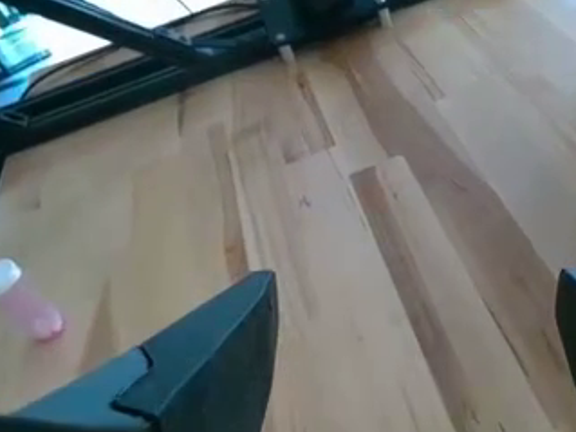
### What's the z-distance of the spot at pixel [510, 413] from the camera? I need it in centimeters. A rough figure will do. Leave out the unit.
28

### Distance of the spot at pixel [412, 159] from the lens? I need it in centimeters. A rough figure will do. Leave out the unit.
43

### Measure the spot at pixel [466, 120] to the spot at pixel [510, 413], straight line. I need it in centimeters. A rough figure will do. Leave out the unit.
24

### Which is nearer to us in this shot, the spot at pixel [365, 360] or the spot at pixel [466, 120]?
spot at pixel [365, 360]

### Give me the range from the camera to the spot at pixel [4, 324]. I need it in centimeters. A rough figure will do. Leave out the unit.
46

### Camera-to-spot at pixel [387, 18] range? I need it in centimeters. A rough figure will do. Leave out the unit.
58

